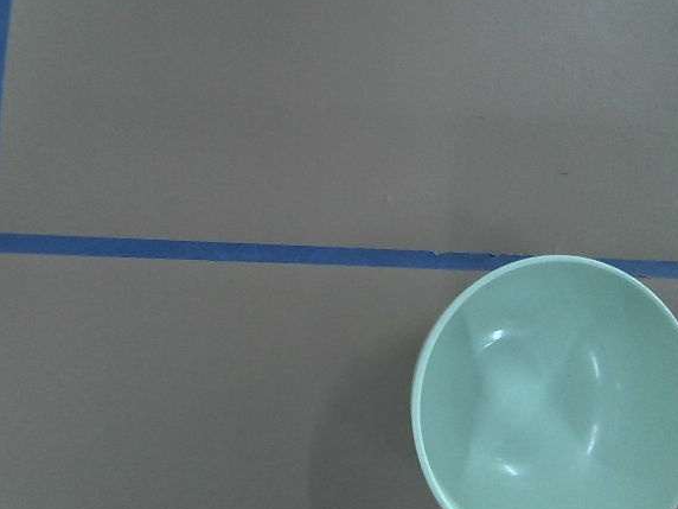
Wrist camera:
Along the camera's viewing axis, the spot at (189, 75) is 12 inches out.
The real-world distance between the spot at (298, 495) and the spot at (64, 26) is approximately 11 inches.
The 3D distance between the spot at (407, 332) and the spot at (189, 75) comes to 7 inches.
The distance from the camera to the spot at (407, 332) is 12 inches.
